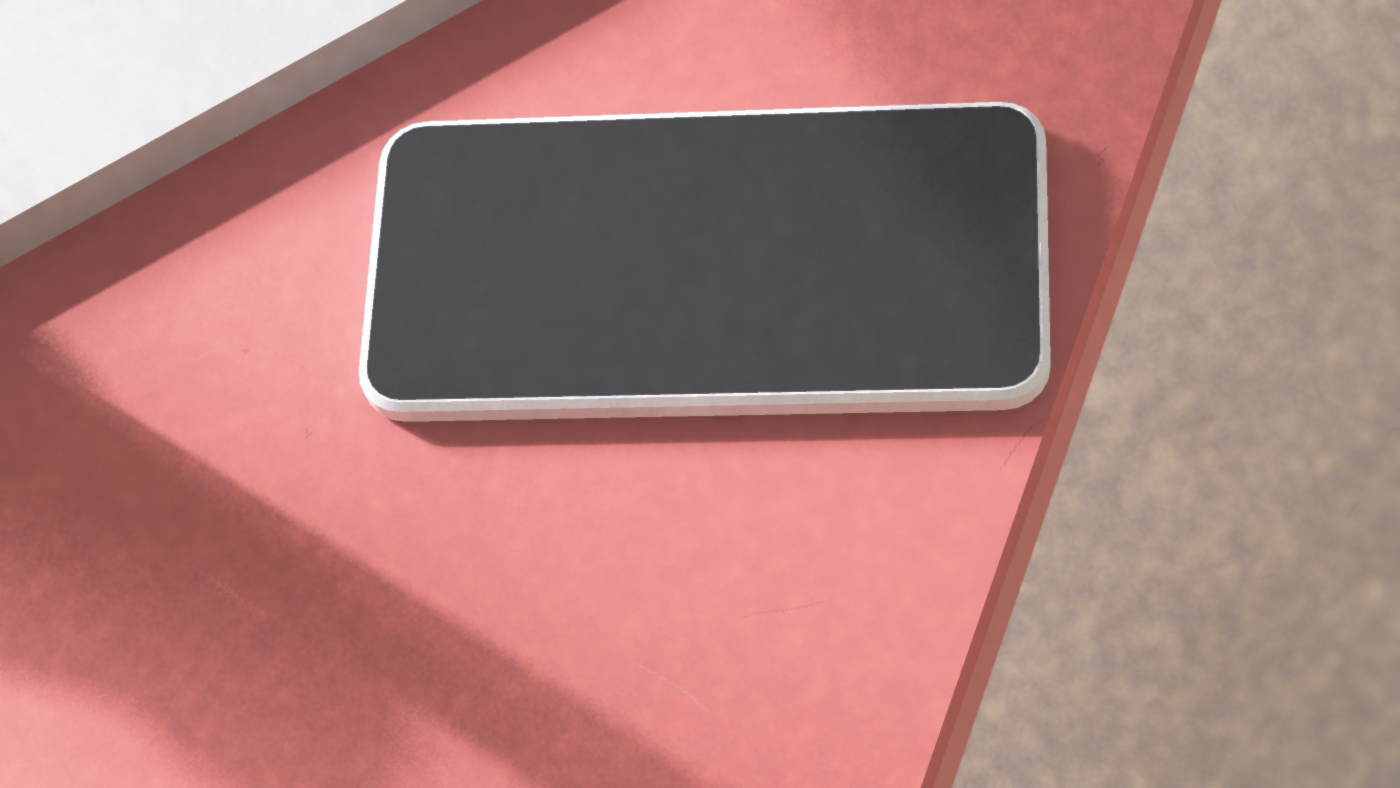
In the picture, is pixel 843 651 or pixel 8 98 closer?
pixel 843 651

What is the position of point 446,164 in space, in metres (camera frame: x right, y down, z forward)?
(-0.054, -0.049, 0.567)

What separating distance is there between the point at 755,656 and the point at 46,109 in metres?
0.201

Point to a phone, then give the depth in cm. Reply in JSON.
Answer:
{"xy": [710, 264], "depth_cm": 54.8}

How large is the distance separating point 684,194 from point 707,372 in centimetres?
4.2

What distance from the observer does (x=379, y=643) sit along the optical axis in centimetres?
53.2

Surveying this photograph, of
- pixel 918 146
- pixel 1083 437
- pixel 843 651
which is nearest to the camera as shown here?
pixel 843 651

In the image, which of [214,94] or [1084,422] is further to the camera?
[1084,422]

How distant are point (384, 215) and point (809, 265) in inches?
3.64

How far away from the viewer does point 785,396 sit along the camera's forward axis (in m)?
0.534

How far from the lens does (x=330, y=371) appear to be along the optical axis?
55.9cm

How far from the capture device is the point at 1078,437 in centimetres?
141.5

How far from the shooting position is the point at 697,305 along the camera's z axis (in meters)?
0.545

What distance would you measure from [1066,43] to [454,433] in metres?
0.156

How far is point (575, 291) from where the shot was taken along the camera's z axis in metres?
0.550

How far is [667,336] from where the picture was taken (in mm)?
542

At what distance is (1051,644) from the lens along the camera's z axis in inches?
53.92

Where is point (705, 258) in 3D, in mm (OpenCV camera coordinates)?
(1, -28, 549)
